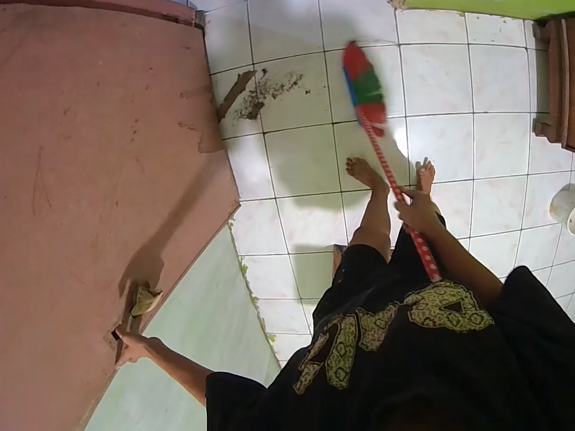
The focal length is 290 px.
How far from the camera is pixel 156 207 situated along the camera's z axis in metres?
0.761

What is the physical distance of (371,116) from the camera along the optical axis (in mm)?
1052

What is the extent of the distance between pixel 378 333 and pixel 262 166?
3.519 feet

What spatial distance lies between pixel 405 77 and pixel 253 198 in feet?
2.760

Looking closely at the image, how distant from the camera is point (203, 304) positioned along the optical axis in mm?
1165

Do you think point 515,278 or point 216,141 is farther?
point 216,141

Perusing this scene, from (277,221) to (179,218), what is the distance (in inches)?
23.00

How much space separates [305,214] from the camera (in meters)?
1.319

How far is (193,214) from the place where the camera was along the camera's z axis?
945 mm

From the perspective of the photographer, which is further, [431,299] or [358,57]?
[358,57]

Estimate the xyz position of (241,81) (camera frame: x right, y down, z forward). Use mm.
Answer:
(-213, -544, 1115)

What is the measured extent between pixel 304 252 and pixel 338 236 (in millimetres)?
200

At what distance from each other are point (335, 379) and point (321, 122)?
102.4 cm

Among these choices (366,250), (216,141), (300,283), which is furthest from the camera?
(300,283)

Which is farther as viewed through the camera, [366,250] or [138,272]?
[366,250]

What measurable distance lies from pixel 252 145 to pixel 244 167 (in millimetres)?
112

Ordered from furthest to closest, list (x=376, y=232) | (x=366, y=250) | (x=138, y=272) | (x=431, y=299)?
(x=376, y=232), (x=366, y=250), (x=138, y=272), (x=431, y=299)

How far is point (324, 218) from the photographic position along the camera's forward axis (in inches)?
51.64

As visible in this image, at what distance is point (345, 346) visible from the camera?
28.5 cm

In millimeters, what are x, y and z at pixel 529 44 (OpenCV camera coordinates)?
(989, -731, 754)

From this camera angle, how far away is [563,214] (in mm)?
927

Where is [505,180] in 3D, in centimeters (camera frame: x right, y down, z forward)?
(97.9, -14.8, 104.9)

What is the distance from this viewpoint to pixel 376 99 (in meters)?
1.034
